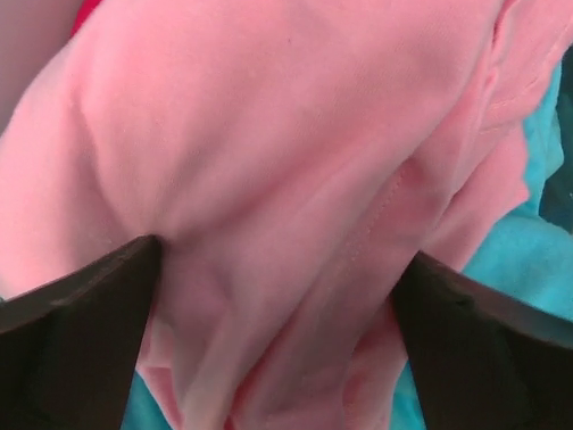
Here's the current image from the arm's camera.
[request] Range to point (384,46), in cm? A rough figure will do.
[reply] 10 cm.
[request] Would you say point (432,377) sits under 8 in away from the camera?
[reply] Yes.
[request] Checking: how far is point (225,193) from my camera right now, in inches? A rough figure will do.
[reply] 5 in.
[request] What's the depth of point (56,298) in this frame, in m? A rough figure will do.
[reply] 0.09 m.
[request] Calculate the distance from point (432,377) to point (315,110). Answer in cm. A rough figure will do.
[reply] 7 cm.
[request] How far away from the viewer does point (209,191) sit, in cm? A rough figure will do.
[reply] 12 cm.
